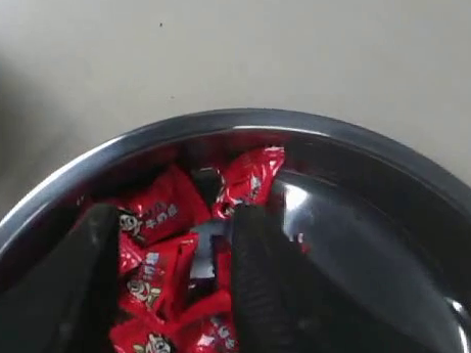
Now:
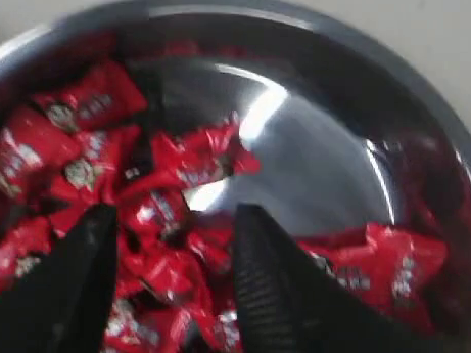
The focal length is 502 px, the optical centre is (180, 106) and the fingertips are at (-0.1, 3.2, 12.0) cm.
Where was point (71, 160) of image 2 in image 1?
[134, 271]
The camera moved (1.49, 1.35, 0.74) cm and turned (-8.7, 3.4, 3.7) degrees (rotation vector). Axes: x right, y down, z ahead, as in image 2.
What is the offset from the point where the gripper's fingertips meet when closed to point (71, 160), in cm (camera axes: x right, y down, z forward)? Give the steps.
Same point in image 1: (134, 271)
Lens distortion: small
Corrected for the turn = (134, 271) rotated by (8.7, -3.4, -3.7) degrees = (114, 194)
Shift in x = 114 - 71 = 43 px
Pixels from centre = 114 - 180 = -66 px
Depth = (focal length × move right - pixels from centre × move ahead) / shift = (502 × 1.49 - (-66) × 0.74) / 43 = (747.98 - (-48.84)) / 43 = 796.82 / 43 = 18.5 cm
Right of the camera = (x - centre x) × depth / focal length = (71 - 180) × 18.5 / 502 = -4.0 cm
Down from the camera = (y - centre y) × depth / focal length = (160 - 106) × 18.5 / 502 = 2.0 cm
From the fingertips = (right, down, depth) - fingertips = (-4.0, 2.0, 18.5) - (-0.1, 3.2, 12.0) = (-3.9, -1.2, 6.5) cm
Between the fingers? no
